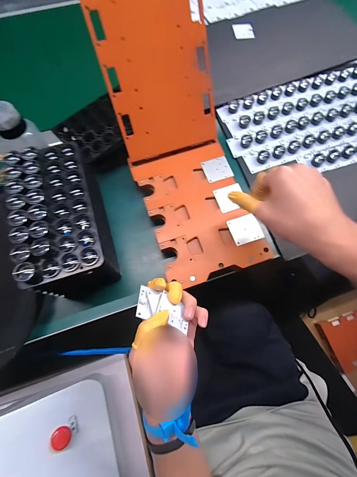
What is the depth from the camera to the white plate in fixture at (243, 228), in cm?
37.0
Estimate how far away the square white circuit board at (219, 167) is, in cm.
40.7
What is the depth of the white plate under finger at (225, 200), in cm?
38.8
